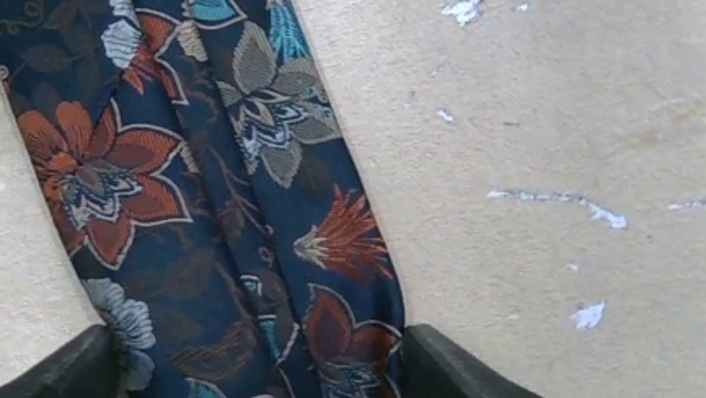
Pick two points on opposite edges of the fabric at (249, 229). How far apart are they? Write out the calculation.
True size: about 6.0 cm
Edges: (86, 293), (360, 187)
Size in pixels = sqrt((360 - 86)^2 + (293 - 187)^2) = 294 px
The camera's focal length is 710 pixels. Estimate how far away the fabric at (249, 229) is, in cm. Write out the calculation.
Depth = focal length * true size / size in pixels = 710 * 6.0 / 294 = 14.5 cm
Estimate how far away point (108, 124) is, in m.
0.143
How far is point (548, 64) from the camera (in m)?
0.151
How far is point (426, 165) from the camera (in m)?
0.152
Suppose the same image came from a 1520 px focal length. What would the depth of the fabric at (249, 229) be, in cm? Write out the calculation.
Depth = focal length * true size / size in pixels = 1520 * 6.0 / 294 = 31.0 cm
